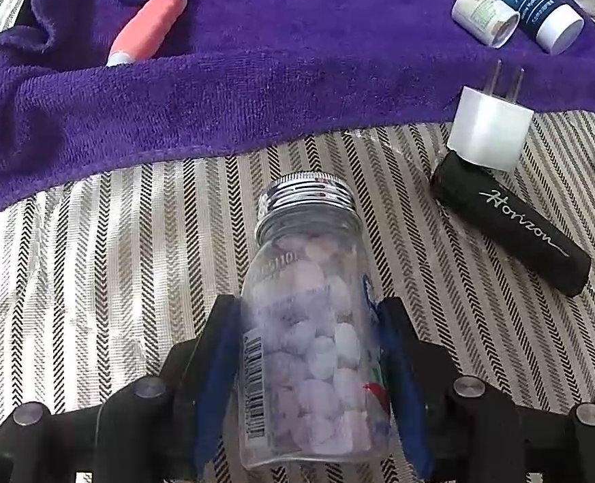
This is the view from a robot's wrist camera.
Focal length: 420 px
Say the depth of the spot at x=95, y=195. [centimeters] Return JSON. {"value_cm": 13.9}
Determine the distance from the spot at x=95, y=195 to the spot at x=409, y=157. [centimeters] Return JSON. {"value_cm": 12.4}
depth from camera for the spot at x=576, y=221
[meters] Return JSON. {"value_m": 0.167}
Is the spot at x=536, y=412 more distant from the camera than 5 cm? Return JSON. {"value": true}
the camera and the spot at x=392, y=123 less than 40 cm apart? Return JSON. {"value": true}
